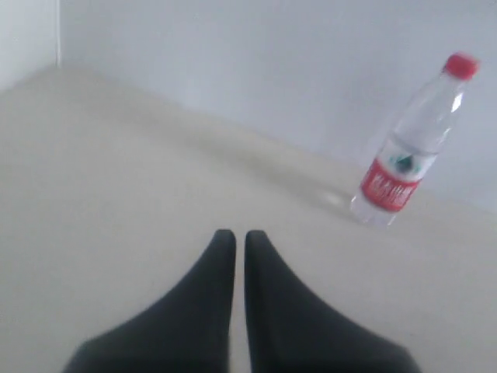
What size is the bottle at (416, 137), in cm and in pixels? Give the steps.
Real size ≈ 24.9 cm
Opposite edges: (367, 222), (466, 55)
Size in pixels = sqrt((466 - 367)^2 + (222 - 55)^2) = 194 px
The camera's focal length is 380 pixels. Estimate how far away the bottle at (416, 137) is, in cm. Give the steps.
Distance from the camera = focal length * real size / size in pixels = 380 * 24.9 / 194 = 48.8 cm
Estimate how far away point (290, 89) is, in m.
0.64
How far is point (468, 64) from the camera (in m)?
0.44
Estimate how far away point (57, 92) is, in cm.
67.1
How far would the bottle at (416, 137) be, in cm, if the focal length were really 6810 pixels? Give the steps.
Distance from the camera = focal length * real size / size in pixels = 6810 * 24.9 / 194 = 874.1 cm
